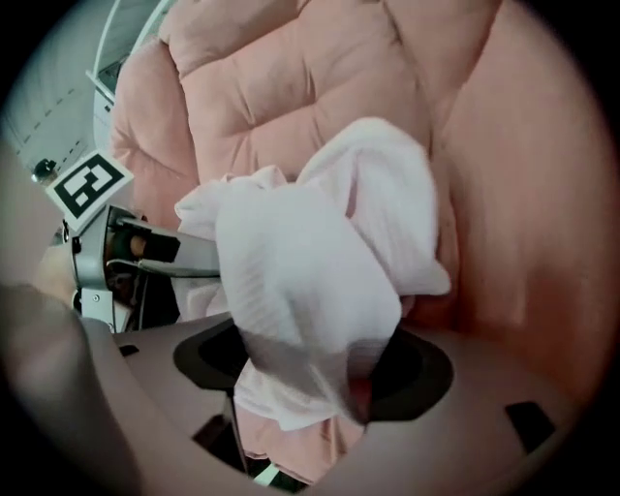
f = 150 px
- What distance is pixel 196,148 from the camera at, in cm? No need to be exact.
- Approximately 18 cm.
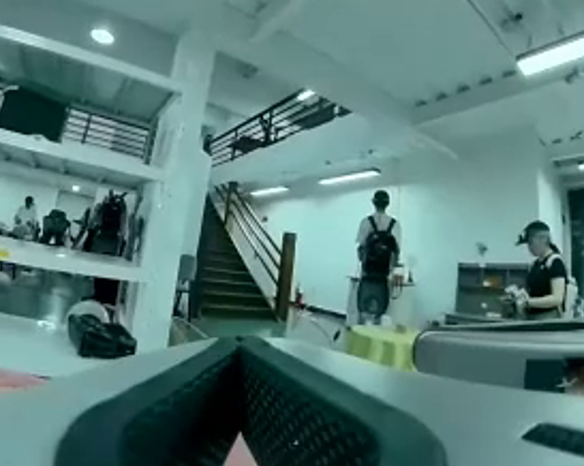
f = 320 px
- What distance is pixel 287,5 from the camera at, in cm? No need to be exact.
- Approximately 165 cm.
